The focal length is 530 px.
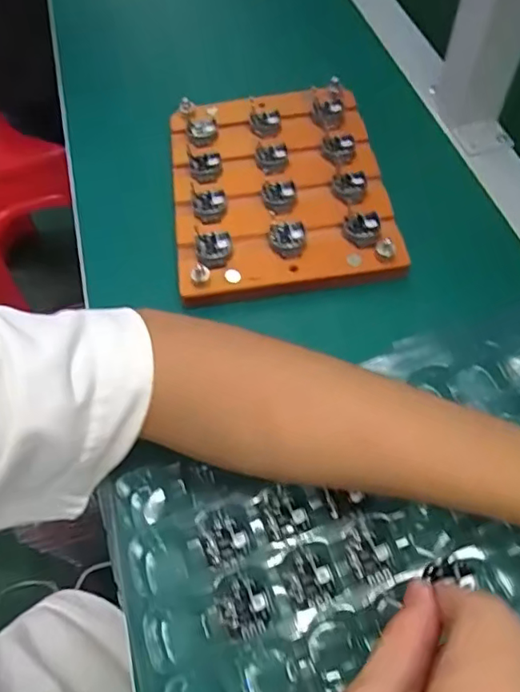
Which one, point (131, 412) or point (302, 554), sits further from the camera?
point (302, 554)

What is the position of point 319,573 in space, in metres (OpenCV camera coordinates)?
(0.029, 0.111, 0.265)

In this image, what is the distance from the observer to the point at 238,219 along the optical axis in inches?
14.61

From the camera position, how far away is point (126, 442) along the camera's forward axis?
0.242 meters

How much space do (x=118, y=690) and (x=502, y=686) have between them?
0.306 m

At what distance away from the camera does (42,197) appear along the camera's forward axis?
0.850 m

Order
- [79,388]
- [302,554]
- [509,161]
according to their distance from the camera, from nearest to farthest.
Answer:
[79,388], [302,554], [509,161]

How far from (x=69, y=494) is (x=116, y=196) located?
739mm

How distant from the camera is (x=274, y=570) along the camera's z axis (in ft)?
0.820

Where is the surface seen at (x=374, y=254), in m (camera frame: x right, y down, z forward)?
(0.075, -0.060, 0.347)

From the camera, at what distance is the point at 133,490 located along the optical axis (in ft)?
0.939

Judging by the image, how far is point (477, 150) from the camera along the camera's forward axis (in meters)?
0.412

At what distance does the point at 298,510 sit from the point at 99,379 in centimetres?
12.7

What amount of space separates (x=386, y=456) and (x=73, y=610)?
0.989ft

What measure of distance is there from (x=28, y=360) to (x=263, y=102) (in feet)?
1.034

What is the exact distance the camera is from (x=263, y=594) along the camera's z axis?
0.259 m

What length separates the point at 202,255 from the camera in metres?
0.354

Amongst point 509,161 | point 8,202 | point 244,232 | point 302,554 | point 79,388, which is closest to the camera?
point 79,388

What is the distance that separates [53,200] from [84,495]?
71.2 cm

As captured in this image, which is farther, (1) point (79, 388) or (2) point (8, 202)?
(2) point (8, 202)

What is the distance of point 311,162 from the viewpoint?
39.7 centimetres

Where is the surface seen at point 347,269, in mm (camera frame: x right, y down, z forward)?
(57, -50, 348)

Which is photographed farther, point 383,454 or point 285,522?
point 285,522
